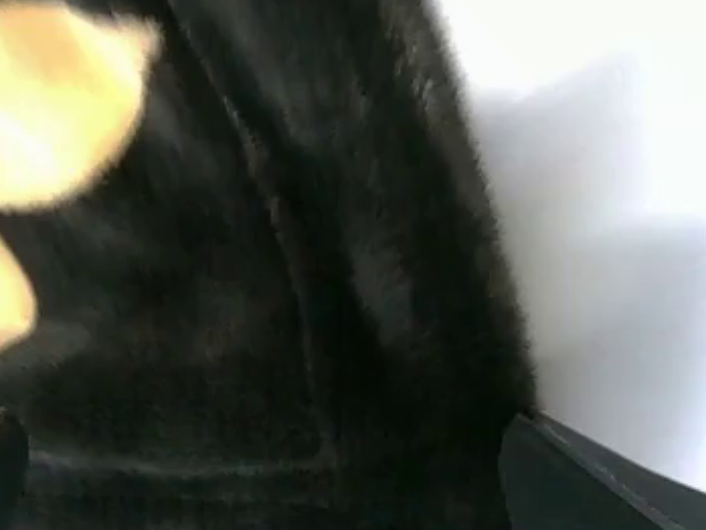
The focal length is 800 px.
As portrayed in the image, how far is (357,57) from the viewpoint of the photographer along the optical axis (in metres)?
0.130

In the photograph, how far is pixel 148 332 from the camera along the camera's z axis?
0.501ft

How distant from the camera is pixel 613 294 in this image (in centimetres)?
14.0

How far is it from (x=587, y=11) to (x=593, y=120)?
0.65 inches

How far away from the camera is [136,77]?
0.448 feet

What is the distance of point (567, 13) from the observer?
0.410 ft

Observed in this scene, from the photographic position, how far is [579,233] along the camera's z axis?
0.451 ft

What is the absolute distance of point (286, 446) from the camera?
156 mm

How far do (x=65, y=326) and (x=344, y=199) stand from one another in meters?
0.064

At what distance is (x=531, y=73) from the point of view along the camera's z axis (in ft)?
0.425

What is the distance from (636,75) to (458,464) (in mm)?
77

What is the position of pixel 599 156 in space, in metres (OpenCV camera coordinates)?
(0.039, -0.017, 0.132)

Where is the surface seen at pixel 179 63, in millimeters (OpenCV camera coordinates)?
(-30, -34, 135)

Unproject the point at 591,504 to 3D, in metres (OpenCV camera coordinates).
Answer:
(0.032, 0.032, 0.108)

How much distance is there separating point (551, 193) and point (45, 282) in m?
0.097

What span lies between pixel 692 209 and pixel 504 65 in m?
0.037

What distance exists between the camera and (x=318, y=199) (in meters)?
0.139
